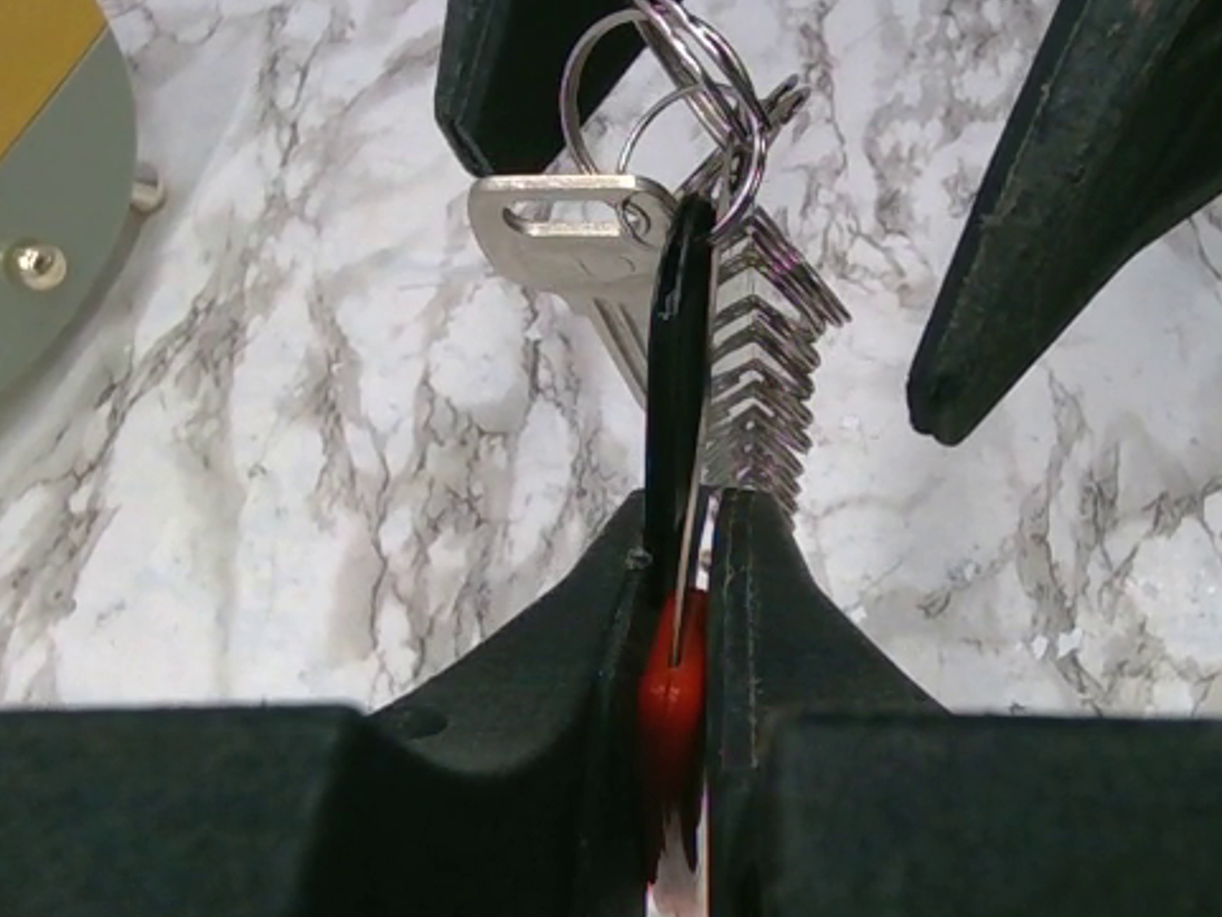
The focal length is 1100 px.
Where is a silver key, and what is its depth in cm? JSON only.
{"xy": [585, 262], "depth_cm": 12.2}
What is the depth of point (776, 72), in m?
0.57
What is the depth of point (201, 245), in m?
0.54
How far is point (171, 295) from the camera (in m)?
0.53
